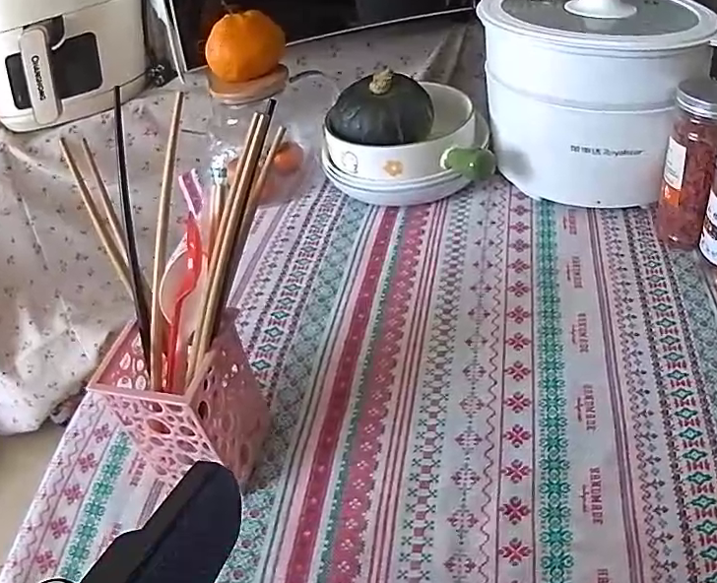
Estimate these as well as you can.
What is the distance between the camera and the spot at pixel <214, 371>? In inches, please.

13.6 in

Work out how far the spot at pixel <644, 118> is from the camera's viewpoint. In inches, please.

17.9 in

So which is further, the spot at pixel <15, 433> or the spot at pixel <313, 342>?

the spot at pixel <15, 433>

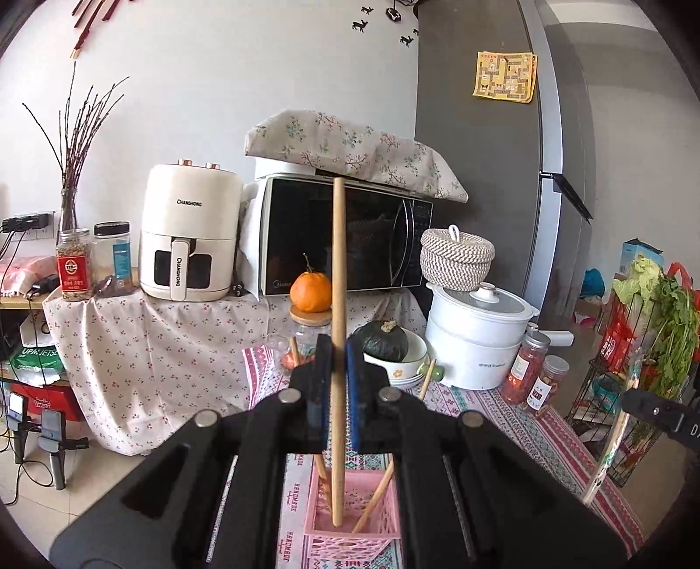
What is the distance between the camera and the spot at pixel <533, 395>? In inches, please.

14.7 in

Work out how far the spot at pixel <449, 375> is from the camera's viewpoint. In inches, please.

18.6 in

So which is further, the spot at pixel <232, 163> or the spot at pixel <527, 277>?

the spot at pixel <232, 163>

